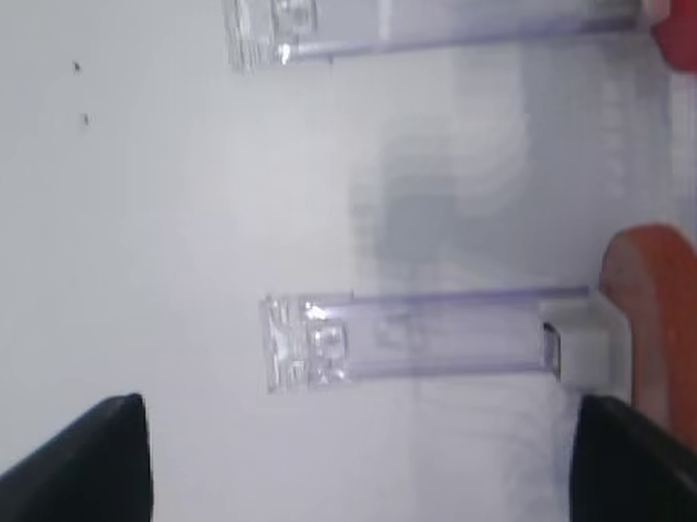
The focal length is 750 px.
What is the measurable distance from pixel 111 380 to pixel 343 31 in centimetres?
17.1

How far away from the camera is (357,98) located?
0.283 metres

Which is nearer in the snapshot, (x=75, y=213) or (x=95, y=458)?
(x=95, y=458)

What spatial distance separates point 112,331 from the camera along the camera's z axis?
12.27 inches

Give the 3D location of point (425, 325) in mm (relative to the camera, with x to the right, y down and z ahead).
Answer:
(30, 25, 296)

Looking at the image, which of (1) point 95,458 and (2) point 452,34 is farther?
(2) point 452,34

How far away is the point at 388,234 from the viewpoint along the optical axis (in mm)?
291

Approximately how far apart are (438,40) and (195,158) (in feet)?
0.340

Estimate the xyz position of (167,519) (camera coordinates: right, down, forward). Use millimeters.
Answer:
(-77, 110, 325)

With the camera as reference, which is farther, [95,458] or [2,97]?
[2,97]

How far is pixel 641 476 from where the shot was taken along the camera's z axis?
93mm

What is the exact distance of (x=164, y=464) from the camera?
0.320 metres

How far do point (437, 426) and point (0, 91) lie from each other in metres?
0.218

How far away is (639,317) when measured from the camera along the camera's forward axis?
0.218 metres

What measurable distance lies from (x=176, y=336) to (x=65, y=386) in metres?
0.054

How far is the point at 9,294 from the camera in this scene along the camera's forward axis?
1.027ft

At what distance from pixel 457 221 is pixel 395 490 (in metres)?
0.115

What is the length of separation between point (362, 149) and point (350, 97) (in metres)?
0.020

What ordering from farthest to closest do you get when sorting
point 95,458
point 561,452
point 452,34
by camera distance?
point 561,452
point 452,34
point 95,458

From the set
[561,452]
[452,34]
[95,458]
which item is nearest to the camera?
[95,458]

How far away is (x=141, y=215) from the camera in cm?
30.1

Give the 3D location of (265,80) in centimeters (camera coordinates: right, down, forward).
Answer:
(-3.2, -6.9, 28.6)

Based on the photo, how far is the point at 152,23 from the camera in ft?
0.939
